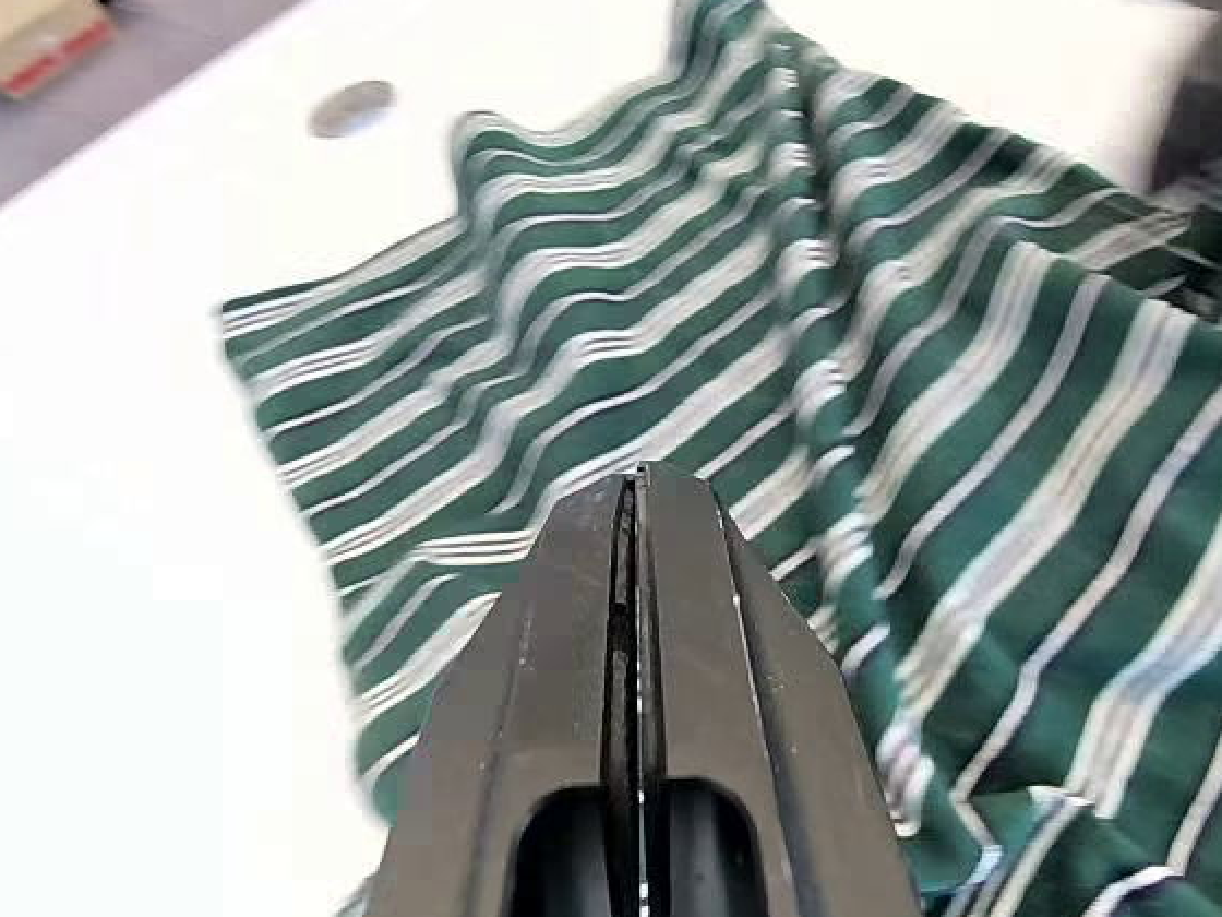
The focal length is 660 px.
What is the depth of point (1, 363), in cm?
34.3
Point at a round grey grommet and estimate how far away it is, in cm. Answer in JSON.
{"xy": [350, 110], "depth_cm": 40.7}
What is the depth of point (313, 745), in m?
0.206
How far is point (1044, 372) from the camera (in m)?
0.202
